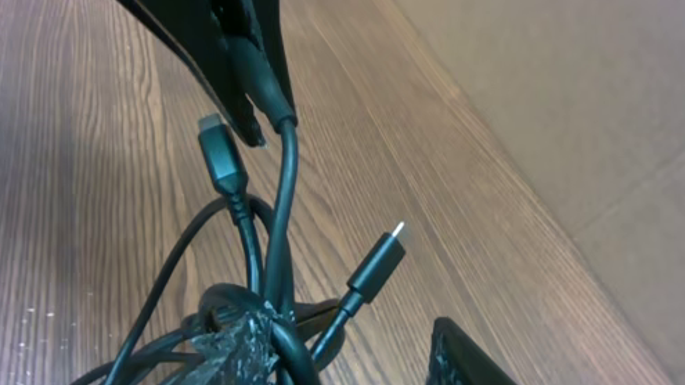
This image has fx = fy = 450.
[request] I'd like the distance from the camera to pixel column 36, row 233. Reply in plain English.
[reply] Close to 11.8 in.
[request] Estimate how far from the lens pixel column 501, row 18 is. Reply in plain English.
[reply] Around 21.0 in.
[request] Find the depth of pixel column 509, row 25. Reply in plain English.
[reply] I'd estimate 20.6 in.
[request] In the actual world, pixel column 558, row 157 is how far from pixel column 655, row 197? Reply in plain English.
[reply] It comes to 4.2 in.
